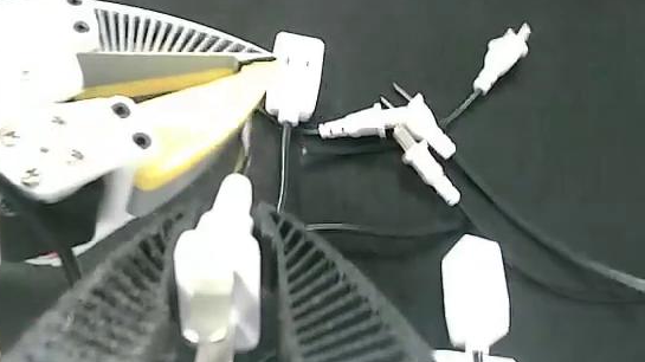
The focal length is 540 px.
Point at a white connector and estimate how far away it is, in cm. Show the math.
Position in the image: (507, 49)
Edges: (488, 44), (511, 68)
Size in pixels = sqrt((511 - 488)**2 + (68 - 44)**2) = 33 px
Physical size ~ 2.2 cm
Distance from the camera = focal length * physical size / size in pixels = 540 * 2.2 / 33 = 36.0 cm
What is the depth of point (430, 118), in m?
0.323
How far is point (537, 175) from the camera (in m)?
0.326
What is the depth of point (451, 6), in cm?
36.9
